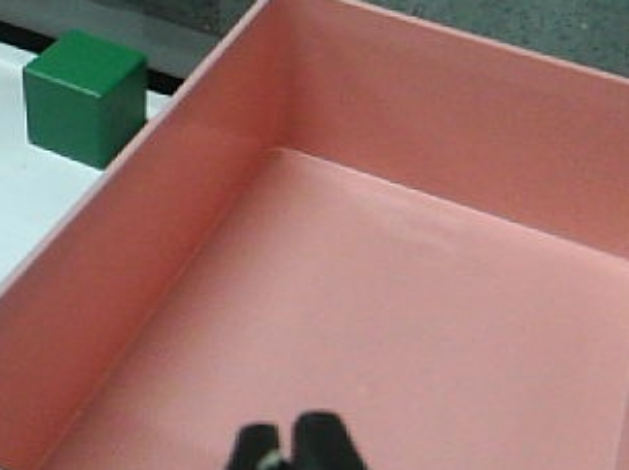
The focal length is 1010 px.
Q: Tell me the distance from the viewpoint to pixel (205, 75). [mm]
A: 453 millimetres
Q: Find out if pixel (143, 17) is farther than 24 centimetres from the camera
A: yes
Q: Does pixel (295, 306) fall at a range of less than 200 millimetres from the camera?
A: no
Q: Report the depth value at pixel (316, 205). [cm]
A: 54.5 centimetres
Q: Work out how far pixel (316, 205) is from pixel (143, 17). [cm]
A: 15.0 centimetres
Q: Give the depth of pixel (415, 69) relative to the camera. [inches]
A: 20.5 inches
